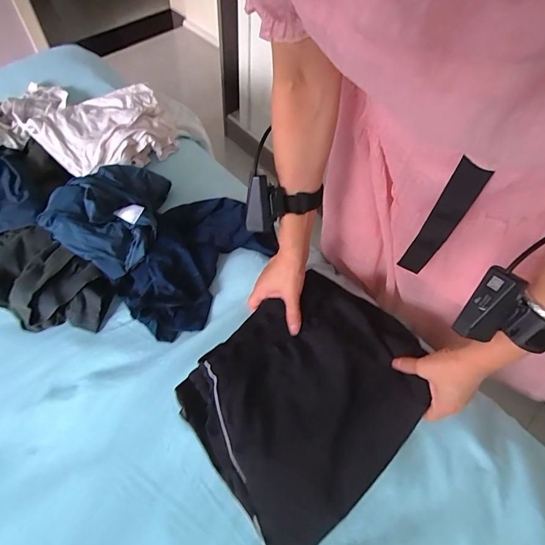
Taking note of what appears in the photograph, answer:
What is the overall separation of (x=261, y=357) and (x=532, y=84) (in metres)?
0.403

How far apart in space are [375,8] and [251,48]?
1156mm

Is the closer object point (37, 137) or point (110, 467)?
point (110, 467)

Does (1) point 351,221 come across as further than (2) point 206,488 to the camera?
Yes

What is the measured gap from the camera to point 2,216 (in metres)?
0.559

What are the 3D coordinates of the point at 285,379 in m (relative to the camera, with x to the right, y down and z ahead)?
(0.017, 0.142, 0.477)

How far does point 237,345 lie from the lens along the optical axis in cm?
49.7

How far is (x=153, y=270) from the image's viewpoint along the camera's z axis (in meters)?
0.532

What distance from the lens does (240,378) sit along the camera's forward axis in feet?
1.547

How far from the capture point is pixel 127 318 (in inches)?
21.43

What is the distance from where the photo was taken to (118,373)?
495 mm

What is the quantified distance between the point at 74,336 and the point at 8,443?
15.5cm

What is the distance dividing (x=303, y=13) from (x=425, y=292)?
0.456 m

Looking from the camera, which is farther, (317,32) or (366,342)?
(366,342)

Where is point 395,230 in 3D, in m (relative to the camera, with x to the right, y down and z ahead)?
(0.164, -0.056, 0.506)

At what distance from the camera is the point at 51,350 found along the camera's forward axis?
1.669 ft

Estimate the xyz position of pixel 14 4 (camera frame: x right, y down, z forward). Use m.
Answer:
(-1.073, -1.112, 1.481)

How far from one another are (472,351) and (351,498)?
212 millimetres

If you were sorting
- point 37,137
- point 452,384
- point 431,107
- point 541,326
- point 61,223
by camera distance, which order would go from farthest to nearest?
point 37,137 > point 61,223 > point 452,384 > point 541,326 > point 431,107

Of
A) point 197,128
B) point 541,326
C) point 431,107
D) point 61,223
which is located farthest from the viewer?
point 197,128

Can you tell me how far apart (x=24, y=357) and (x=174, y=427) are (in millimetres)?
245

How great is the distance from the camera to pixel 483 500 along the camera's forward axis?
1.466 ft

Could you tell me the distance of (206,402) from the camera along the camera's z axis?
0.478 metres
